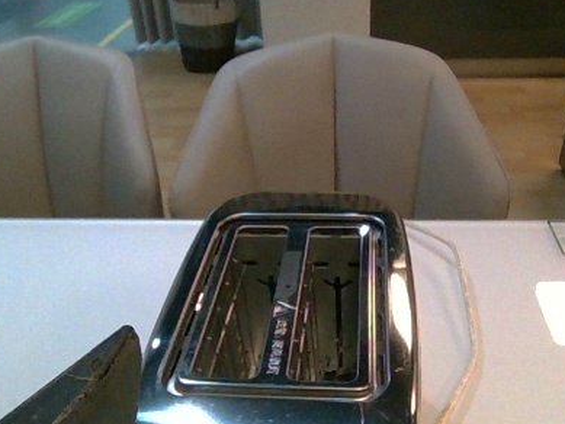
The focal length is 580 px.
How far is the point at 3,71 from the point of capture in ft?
3.213

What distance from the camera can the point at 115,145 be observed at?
3.043 ft

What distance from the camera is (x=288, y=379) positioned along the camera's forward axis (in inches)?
11.70

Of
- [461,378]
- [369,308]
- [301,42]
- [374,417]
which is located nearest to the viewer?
[374,417]

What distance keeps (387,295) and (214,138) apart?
56.0 cm

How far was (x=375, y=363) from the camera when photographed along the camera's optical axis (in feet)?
0.983

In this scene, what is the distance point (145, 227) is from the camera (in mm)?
793

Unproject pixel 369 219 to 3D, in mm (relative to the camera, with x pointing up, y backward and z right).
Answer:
(-6, -411, 63)

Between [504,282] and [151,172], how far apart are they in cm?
54.2

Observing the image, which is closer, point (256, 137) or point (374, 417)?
point (374, 417)

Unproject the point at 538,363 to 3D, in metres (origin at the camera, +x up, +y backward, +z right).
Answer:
(-0.145, -0.531, 0.244)

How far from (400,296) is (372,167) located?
581mm

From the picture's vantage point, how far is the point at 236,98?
88.0 cm

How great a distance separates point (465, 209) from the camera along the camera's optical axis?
829mm

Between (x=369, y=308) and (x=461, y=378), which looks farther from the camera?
(x=461, y=378)

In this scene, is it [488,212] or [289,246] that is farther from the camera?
[488,212]

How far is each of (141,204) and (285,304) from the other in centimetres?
60.1

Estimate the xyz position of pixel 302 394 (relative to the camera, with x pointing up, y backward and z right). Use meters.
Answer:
(-0.091, -0.287, 0.010)

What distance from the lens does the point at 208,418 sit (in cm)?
28.0

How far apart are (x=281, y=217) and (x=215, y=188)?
0.446 metres

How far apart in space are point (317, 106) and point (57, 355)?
20.58 inches

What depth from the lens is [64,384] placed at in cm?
8.4

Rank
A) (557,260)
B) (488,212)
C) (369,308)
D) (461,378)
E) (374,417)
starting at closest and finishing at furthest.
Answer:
1. (374,417)
2. (369,308)
3. (461,378)
4. (557,260)
5. (488,212)
